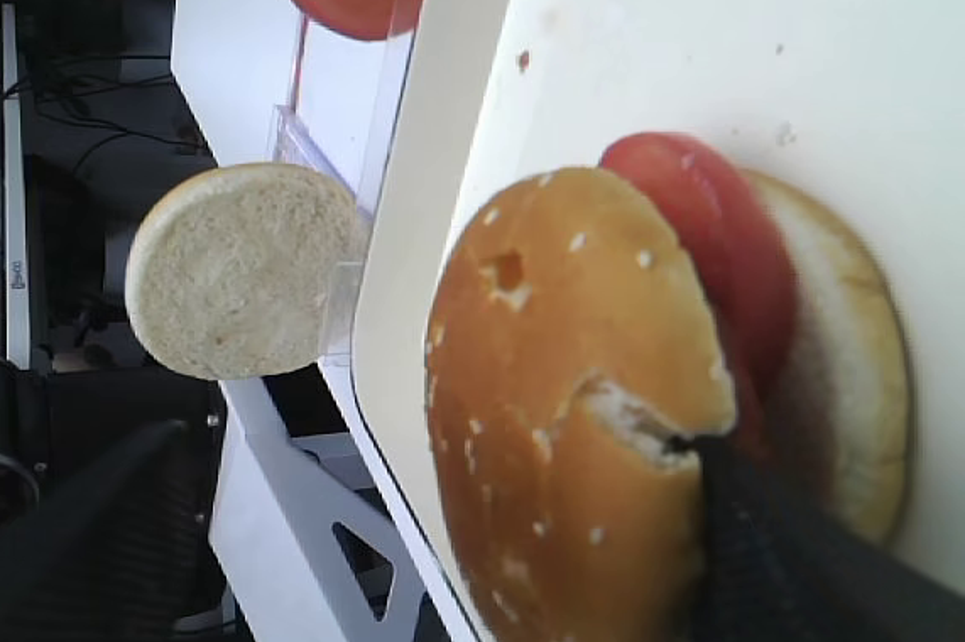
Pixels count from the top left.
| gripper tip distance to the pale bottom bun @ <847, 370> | 2.8 inches |
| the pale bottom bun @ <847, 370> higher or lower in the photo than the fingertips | higher |
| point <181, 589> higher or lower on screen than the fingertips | lower |
